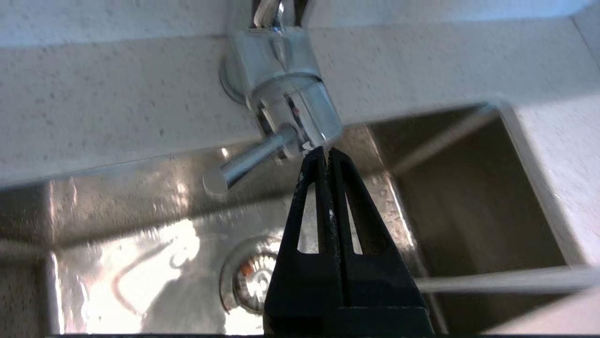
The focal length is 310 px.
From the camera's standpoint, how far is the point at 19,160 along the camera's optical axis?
0.209 metres

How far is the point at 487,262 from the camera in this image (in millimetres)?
363

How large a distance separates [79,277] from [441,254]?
0.469 metres

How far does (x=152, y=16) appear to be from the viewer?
25.0 centimetres

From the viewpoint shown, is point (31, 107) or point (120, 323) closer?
point (31, 107)

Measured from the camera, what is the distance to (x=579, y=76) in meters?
0.416

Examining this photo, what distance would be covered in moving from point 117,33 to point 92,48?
0.024m

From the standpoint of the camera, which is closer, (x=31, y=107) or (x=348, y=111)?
(x=31, y=107)

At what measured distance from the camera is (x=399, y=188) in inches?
18.55

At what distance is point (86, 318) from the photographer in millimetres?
357

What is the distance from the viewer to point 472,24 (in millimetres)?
387

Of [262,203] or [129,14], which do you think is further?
[262,203]

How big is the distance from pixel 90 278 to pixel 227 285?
0.546 ft

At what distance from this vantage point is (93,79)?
0.787ft

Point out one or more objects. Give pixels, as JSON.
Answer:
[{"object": "lever", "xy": [248, 162]}]

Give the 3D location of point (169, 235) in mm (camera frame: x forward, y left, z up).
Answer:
(414, 177, -83)

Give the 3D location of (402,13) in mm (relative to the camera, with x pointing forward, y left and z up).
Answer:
(330, -112, 176)

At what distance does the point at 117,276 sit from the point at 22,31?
283mm
